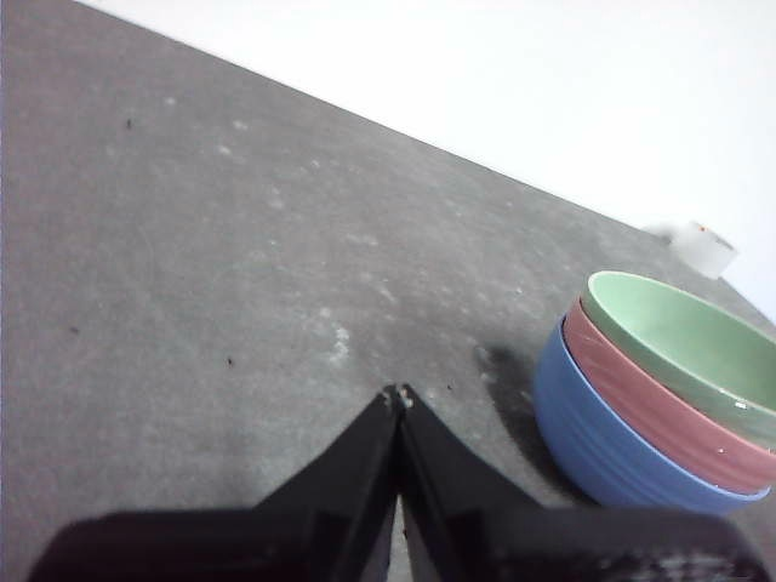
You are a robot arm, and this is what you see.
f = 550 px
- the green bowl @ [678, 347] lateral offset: 20.1 centimeters to the right
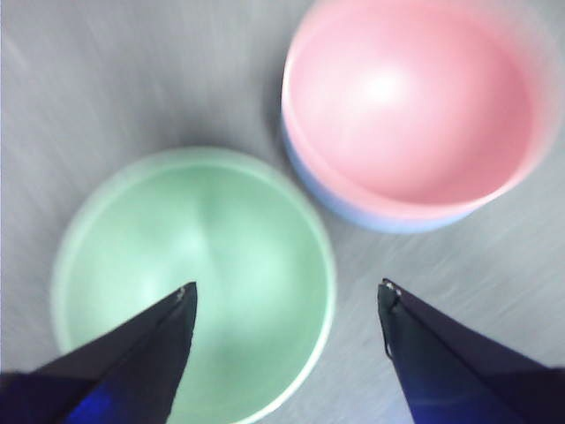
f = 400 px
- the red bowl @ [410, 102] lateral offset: 9.3 centimeters to the right
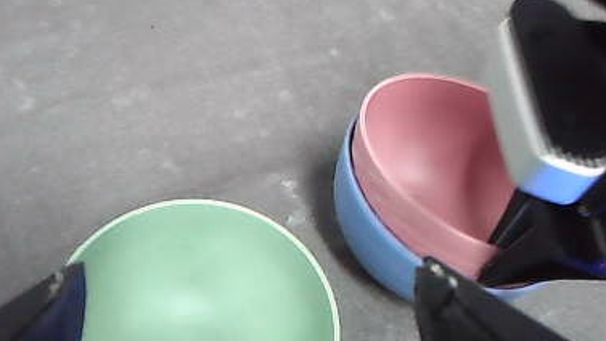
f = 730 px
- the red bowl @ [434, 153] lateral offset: 12.2 centimeters to the right
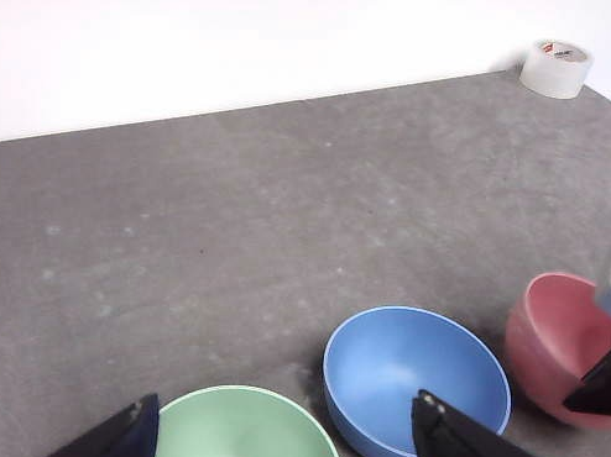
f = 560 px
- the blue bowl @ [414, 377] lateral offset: 11.6 centimeters to the right
